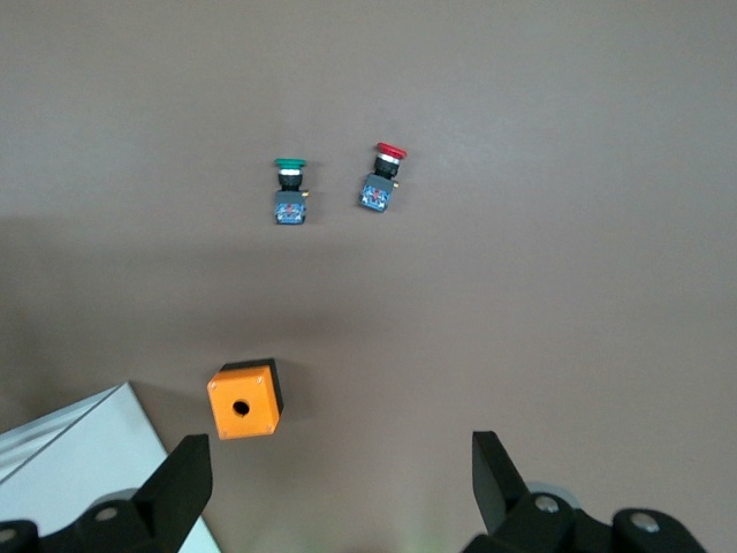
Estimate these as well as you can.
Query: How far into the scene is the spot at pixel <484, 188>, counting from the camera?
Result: 56.1 cm
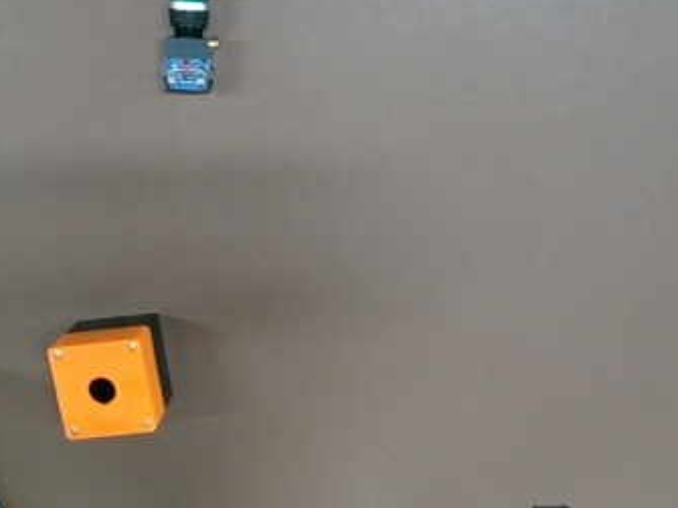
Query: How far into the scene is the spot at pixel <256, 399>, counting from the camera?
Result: 68.1 cm
